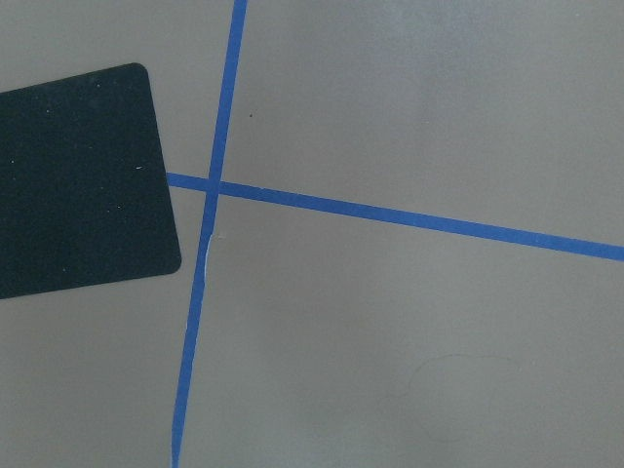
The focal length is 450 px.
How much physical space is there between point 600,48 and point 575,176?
3.49 inches

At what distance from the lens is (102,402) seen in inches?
14.63

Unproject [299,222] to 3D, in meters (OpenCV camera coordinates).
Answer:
(-0.009, -0.007, 0.341)

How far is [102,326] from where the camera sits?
0.366m

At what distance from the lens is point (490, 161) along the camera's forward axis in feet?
1.054

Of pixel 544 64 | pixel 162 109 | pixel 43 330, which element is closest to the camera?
pixel 544 64

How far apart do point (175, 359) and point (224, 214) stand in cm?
12.4

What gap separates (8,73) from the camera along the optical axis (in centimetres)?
35.9

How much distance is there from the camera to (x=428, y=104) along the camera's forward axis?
12.71 inches

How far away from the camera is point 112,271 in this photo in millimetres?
360

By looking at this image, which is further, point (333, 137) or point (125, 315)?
point (125, 315)

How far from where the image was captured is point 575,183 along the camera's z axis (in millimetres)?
316

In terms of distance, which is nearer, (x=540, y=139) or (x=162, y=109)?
(x=540, y=139)

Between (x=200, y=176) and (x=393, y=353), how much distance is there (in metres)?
0.200

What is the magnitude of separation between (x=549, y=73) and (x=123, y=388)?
403 mm

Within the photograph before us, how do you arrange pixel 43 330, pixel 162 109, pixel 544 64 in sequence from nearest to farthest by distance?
pixel 544 64
pixel 162 109
pixel 43 330

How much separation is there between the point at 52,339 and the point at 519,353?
0.371 meters

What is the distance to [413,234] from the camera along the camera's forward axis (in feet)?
1.088

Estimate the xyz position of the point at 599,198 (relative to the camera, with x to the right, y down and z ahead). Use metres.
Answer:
(0.201, -0.024, 0.315)

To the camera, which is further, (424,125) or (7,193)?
(7,193)

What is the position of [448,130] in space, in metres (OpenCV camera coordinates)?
(0.098, -0.073, 0.323)

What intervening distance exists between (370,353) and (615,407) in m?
0.180

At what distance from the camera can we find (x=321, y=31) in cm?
32.8
